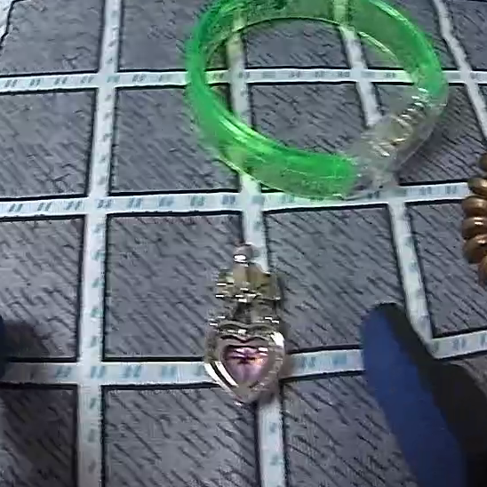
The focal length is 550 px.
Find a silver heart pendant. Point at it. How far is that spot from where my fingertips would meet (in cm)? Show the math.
Where the fingertips would meet: pixel (180, 307), depth ≈ 13.1 cm
Silver heart pendant: pixel (243, 355), depth ≈ 11.5 cm
Ahead = object depth - fingertip depth = 11.5 - 13.1 = -1.6 cm
Right of the fingertips ≈ 1.4 cm
Down from the fingertips ≈ 0.7 cm
Straight-line distance = sqrt(ahead^2 + right^2 + down^2) = sqrt((-1.6)^2 + 1.4^2 + 0.7^2) = 2.2 cm
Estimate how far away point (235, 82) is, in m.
0.162
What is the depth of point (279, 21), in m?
0.176
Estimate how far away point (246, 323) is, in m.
0.120
